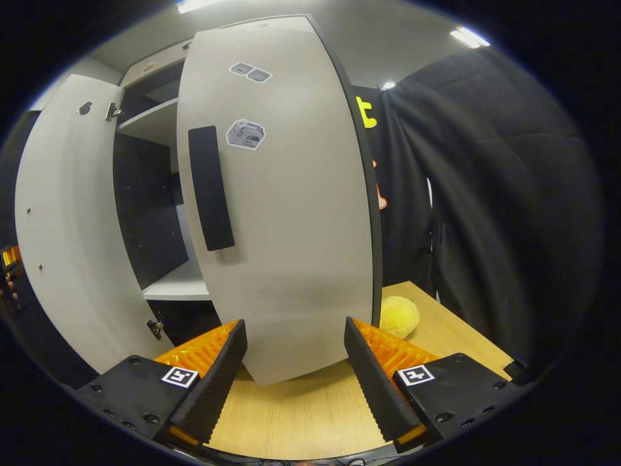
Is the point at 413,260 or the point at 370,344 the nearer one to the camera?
the point at 370,344

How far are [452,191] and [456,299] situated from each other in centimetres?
59.8

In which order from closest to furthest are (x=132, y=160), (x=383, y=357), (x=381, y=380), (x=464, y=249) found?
(x=381, y=380), (x=383, y=357), (x=132, y=160), (x=464, y=249)

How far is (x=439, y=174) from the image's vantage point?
2.896ft

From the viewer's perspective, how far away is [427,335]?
0.513 m

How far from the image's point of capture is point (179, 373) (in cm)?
5.4

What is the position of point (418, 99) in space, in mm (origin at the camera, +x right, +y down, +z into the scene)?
(654, -885, 844)

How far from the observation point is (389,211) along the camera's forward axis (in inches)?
43.23

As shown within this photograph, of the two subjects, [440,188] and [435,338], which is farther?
[440,188]

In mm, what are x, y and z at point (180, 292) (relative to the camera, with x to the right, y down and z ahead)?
(-313, 163, 412)

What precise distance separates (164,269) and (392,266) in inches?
43.99

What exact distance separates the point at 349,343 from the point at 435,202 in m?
1.112

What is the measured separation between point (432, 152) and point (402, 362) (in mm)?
1171

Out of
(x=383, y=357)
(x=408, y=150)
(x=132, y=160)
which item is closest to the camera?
(x=383, y=357)

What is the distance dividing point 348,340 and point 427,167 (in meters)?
1.146

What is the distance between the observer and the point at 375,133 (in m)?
1.054

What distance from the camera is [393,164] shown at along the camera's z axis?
3.502 feet

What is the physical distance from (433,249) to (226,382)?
1.202 meters

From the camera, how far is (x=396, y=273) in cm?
112.4

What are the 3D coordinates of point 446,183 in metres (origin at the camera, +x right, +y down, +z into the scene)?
(0.692, -0.284, 0.852)

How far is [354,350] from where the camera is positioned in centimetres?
11.1

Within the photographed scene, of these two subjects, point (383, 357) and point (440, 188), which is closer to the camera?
point (383, 357)

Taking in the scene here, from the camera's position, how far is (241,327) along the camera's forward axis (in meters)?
0.132
